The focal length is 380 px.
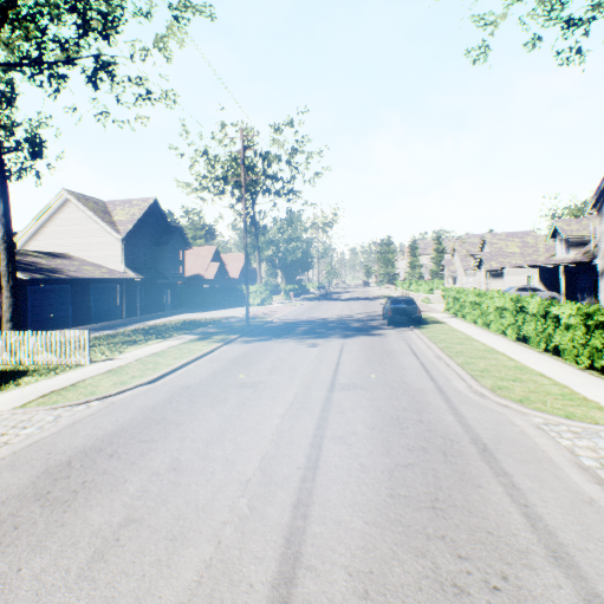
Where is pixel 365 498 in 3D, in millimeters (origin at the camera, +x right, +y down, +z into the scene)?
(817, 2517, 5120)

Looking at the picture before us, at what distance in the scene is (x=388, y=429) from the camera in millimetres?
7299

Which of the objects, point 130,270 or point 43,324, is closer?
point 43,324

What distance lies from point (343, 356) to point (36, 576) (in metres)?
11.0

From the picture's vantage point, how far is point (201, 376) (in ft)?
38.5

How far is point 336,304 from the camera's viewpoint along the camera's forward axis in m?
41.1

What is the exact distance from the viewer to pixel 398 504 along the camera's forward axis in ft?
16.3

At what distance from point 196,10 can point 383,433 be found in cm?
1866

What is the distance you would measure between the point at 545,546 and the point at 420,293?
36915mm

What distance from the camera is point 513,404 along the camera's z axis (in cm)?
824

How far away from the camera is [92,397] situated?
9.45 metres

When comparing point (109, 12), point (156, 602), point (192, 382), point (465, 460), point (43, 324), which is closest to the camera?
point (156, 602)

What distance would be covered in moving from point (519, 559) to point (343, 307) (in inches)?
1263

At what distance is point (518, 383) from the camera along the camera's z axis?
32.0ft

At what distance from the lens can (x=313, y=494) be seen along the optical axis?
5.23m

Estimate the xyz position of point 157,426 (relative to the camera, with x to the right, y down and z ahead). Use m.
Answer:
(-2.92, 2.47, 7.74)

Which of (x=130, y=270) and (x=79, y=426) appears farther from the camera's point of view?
(x=130, y=270)

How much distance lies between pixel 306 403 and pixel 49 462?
499 centimetres

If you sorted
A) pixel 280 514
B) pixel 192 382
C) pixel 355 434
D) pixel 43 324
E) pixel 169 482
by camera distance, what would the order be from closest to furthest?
pixel 280 514 < pixel 169 482 < pixel 355 434 < pixel 192 382 < pixel 43 324

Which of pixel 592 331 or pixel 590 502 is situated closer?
pixel 590 502

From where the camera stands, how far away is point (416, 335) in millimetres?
18638

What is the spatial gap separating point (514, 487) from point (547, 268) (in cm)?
3722

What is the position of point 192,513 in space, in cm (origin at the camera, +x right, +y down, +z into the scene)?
(-138, 261, 487)
